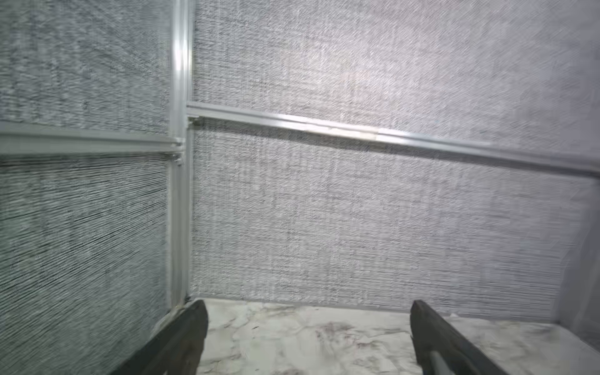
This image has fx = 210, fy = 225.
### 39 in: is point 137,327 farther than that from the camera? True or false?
False.

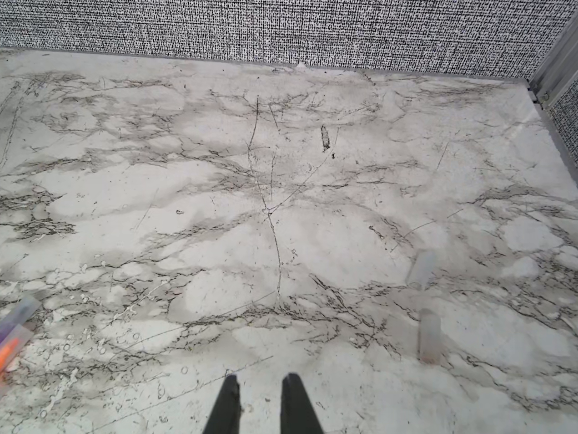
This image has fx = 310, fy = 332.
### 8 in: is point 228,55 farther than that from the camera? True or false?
True.

